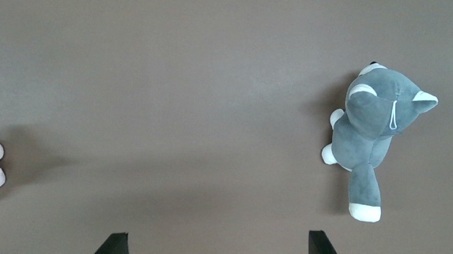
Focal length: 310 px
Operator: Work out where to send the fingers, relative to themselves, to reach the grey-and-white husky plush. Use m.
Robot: 0.240 meters to the right / 0.062 meters up / 0.314 meters forward
